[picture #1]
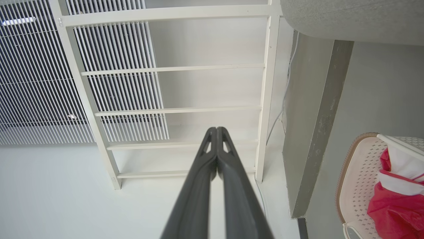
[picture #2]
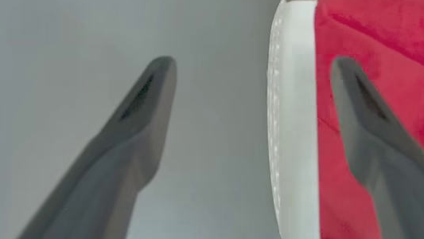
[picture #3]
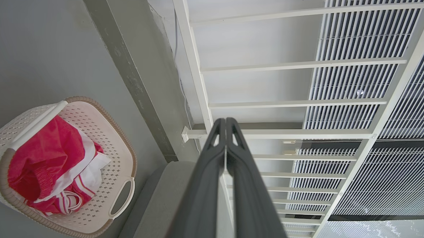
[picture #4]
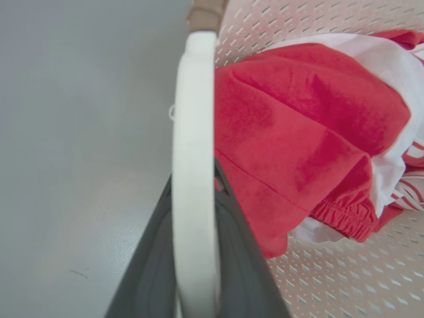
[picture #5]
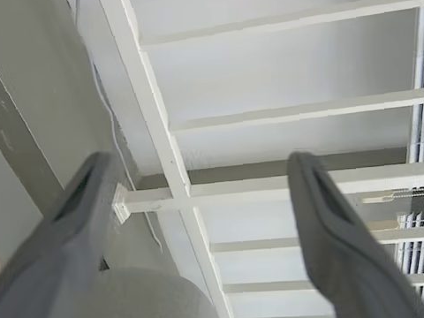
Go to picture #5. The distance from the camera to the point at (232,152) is 48 inches.
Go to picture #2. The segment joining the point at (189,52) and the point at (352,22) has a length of 5 inches.
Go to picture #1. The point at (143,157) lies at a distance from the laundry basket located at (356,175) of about 40 inches.
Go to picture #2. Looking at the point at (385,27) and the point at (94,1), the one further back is the point at (94,1).
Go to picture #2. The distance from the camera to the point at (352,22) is 7 inches.
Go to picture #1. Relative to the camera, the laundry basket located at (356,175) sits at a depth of 17 inches.
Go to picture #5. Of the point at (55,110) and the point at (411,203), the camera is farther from the point at (411,203).
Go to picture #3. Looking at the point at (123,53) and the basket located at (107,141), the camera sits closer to the basket located at (107,141).
